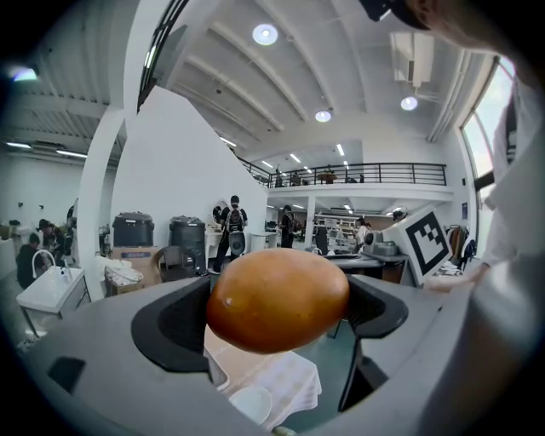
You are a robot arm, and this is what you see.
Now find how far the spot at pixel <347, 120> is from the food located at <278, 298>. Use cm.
The distance is about 666 centimeters.
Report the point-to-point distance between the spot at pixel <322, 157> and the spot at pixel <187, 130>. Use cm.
Approximately 713 centimeters.
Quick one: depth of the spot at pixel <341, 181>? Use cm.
Close to 516 centimeters.
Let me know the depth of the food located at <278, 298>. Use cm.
9 centimeters from the camera.
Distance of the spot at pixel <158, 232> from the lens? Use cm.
Somewhere near 182 centimeters.
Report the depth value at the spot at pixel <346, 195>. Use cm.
443 centimeters from the camera.
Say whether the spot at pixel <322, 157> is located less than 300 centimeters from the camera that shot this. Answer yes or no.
no
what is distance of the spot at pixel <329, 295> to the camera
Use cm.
Roughly 9 centimeters.
